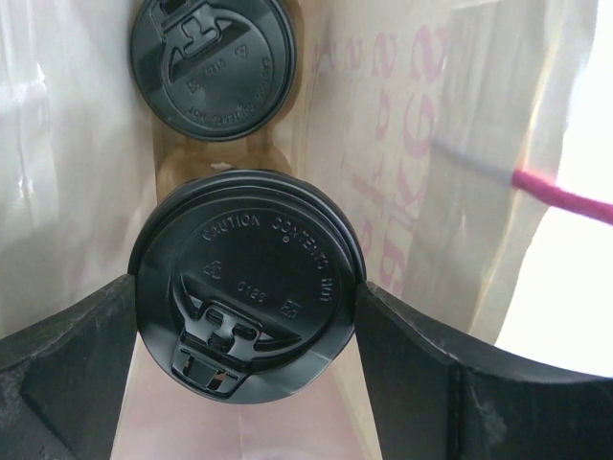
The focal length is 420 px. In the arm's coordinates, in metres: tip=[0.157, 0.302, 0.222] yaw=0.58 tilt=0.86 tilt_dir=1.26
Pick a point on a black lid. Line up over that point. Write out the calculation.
Black lid: at (213, 48)
Spot straight below the gripper: (246, 285)
Error right in the image ≈ 0.049 m (measured in the arm's xy plane; from this camera angle, the point appears left of the landing spot)
Error up in the image ≈ 0.082 m
Image right, in the arm's axes = (cos(yaw), sin(yaw)) = (cos(0.58), sin(0.58)) = (0.836, 0.548)
Image up, in the arm's axes = (-sin(yaw), cos(yaw)) = (-0.548, 0.836)
Move = error right × image right + error up × image up = 0.049 × (0.836, 0.548) + 0.082 × (-0.548, 0.836) = (-0.004, 0.095) m
Goal = tip + move = (0.157, 0.302) + (-0.004, 0.095) = (0.153, 0.397) m
Distance to move = √((-0.004)² + 0.095²) = 0.095 m
Lined up to begin with (within 0.02 m)? 0.095 ≥ 0.02, so no
